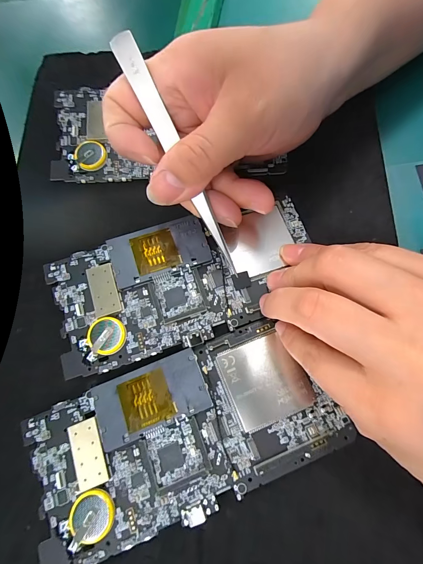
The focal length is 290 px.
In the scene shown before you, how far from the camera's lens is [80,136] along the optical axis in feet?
0.64

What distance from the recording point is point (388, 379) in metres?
0.10

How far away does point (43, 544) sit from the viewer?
0.433 ft

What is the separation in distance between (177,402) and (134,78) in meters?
0.16

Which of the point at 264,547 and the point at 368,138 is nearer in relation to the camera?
the point at 264,547

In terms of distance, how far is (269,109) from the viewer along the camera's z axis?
0.13 metres

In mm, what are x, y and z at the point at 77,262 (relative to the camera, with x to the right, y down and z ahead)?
(-79, -12, 173)

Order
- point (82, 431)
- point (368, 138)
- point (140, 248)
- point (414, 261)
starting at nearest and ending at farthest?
point (414, 261)
point (82, 431)
point (140, 248)
point (368, 138)

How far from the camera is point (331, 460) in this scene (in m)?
0.14

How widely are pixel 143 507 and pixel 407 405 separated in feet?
0.40

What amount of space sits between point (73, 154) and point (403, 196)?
22.1 centimetres

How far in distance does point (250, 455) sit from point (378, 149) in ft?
0.67

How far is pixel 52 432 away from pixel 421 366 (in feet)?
0.55

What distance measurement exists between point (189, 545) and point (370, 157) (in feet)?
0.80

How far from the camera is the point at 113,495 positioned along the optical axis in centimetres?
13.8

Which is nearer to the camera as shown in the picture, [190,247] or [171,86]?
[171,86]

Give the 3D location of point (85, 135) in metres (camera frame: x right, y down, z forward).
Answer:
(-0.084, -0.099, 0.196)

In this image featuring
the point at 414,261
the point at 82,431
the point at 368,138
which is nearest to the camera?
the point at 414,261

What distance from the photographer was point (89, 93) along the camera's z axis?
0.666ft

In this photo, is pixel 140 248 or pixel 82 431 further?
pixel 140 248

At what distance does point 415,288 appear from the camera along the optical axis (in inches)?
4.17

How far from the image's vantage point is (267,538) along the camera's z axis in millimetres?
136

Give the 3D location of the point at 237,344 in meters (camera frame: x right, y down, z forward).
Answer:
(0.014, 0.034, 0.159)
